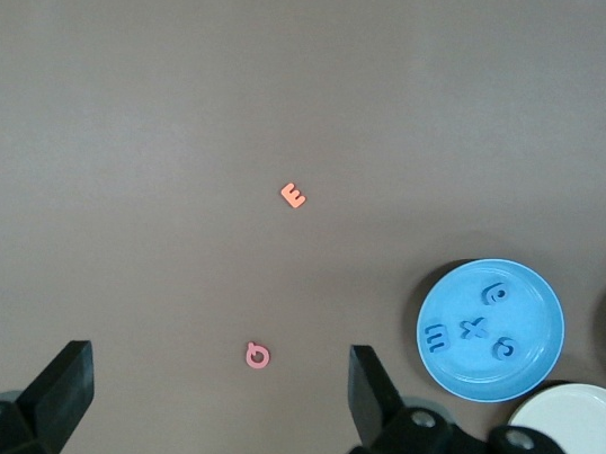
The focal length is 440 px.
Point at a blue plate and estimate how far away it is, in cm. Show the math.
Location: (489, 331)
Edges: (417, 330), (563, 330)
Size in the image = 563 − 417 = 146 px
Physical size ≈ 19.5 cm
Depth = focal length × physical size / size in the image = 440 × 19.5 / 146 = 58.8 cm
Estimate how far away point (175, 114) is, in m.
0.604
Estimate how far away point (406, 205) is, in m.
0.605
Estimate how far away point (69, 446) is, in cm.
63.3
